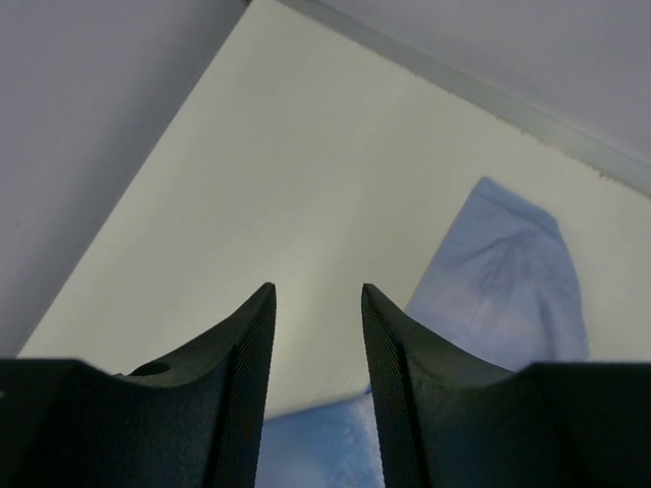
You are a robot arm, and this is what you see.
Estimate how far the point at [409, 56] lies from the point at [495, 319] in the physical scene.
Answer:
0.252 m
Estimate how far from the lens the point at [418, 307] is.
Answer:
0.345 m
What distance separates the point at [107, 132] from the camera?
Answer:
0.387 m
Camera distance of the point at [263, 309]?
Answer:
0.118 m
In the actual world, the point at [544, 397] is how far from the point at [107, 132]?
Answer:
0.441 m
